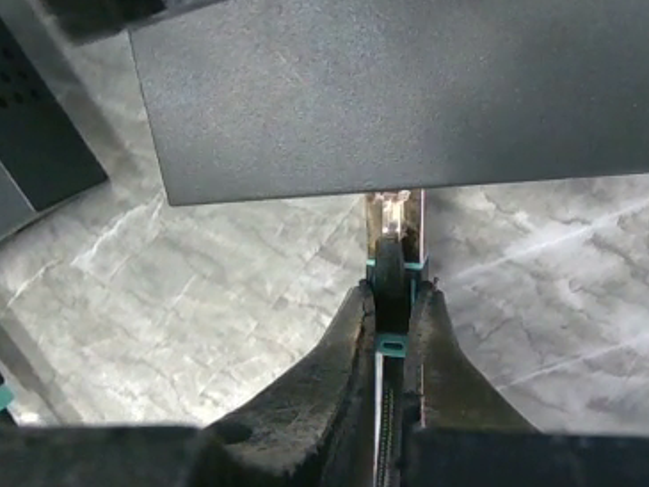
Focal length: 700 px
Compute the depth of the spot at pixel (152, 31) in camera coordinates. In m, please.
Looks like 0.126 m.
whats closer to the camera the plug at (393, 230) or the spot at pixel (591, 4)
Closer: the spot at pixel (591, 4)
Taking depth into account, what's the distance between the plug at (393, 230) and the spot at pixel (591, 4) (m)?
They're about 0.059 m apart.
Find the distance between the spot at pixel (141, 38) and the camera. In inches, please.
Maybe 5.0 in.
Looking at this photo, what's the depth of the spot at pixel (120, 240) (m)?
The spot at pixel (120, 240) sits about 0.176 m away.
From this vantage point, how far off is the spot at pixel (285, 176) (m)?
Roughly 0.129 m from the viewpoint.
